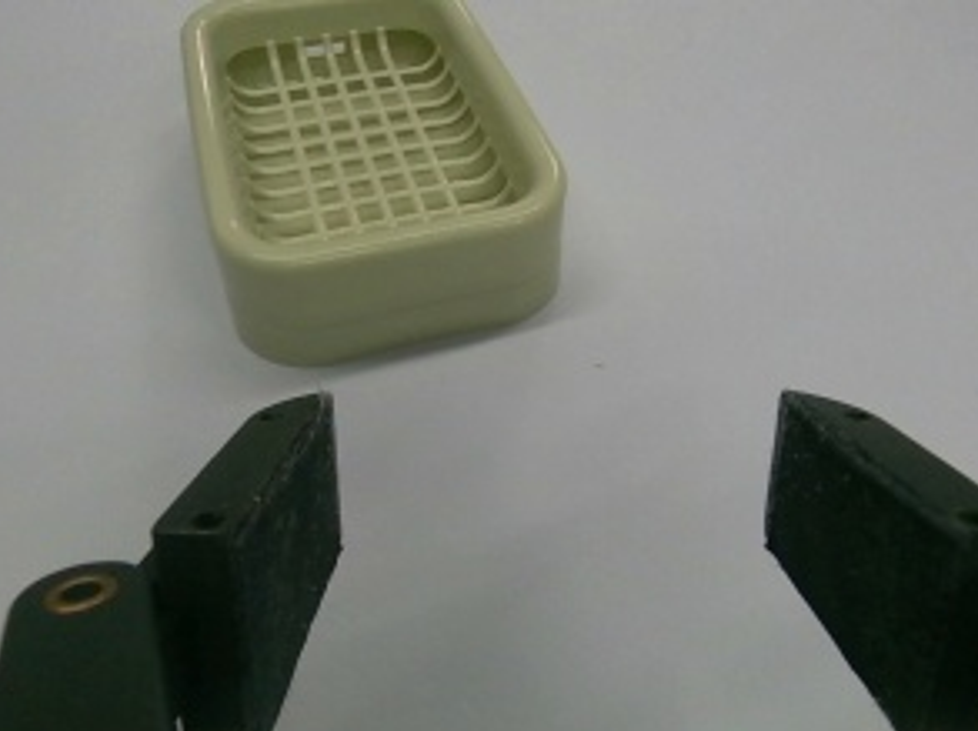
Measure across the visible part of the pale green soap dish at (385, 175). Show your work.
True span ≈ 8.4 cm
Opposite edges: (204, 194), (543, 134)
Span in the image = √((543 − 204)² + (194 − 134)²) = 344 px
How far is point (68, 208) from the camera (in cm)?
21.1
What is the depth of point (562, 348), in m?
0.185
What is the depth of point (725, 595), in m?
0.148
